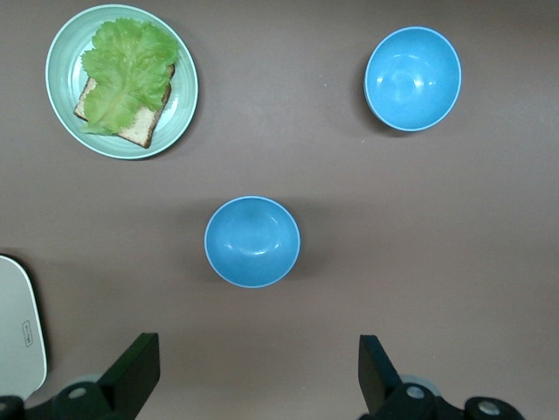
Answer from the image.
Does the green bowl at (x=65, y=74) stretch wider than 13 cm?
Yes
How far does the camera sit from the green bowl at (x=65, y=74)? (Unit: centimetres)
45.7 cm
